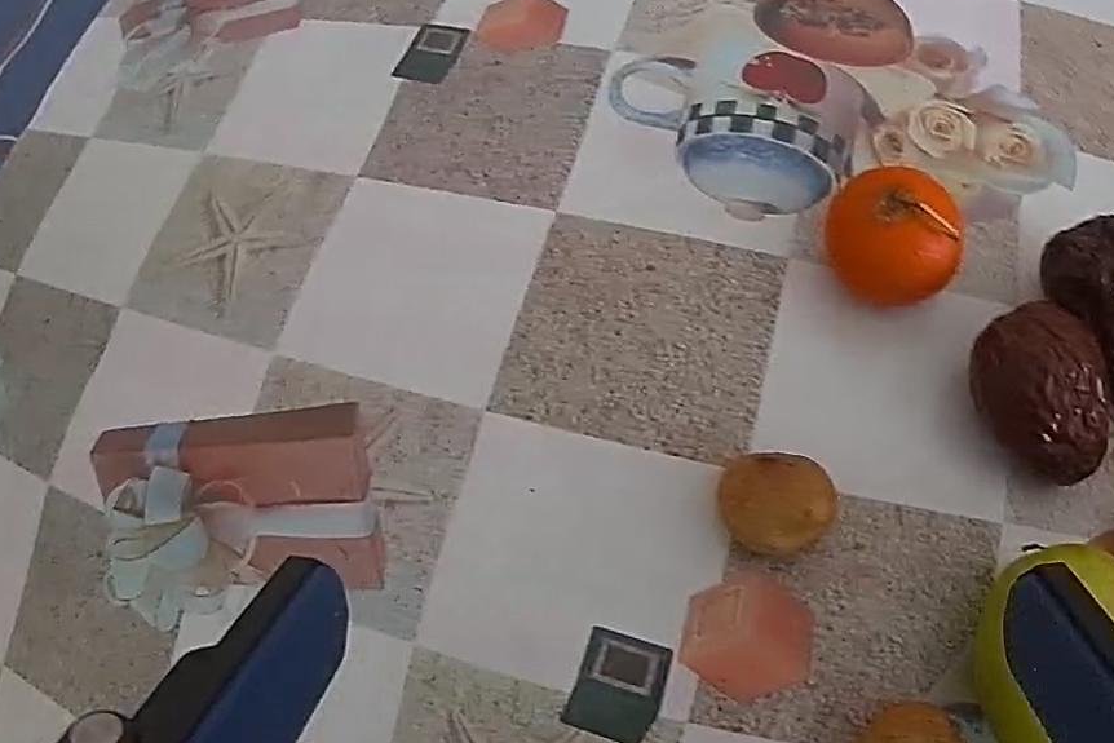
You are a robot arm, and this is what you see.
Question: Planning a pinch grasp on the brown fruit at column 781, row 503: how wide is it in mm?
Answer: I'd put it at 27 millimeters.

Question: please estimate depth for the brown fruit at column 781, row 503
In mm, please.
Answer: 167 millimeters or so.

